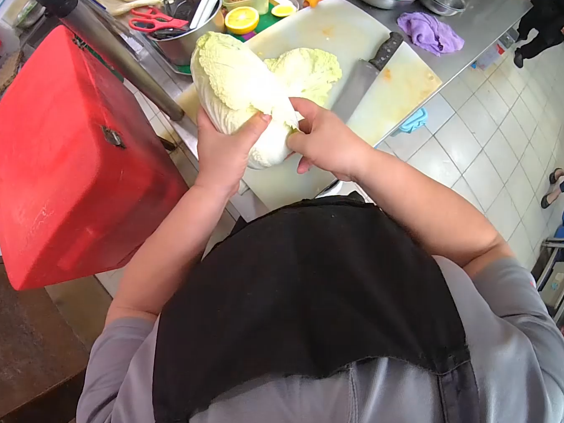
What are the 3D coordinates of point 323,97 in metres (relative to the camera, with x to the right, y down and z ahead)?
(0.078, -0.214, 0.444)

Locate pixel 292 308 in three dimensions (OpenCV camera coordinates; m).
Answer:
(0.008, 0.072, 0.181)

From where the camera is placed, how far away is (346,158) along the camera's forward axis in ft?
0.941

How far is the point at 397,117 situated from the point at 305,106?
0.785 feet

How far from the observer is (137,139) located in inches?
23.85

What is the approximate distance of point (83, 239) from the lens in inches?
17.35

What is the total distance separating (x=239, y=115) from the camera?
29.5cm

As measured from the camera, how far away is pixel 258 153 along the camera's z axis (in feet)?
1.071

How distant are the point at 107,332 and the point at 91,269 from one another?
0.524m

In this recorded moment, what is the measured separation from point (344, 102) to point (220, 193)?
0.298 meters

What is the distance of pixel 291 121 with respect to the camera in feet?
1.032

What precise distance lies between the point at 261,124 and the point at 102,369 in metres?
0.321

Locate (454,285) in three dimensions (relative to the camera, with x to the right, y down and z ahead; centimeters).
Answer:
(14.0, 6.0, 16.8)

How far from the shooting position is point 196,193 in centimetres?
30.3

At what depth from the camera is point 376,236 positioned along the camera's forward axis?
0.845ft

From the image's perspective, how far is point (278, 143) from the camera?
325 millimetres
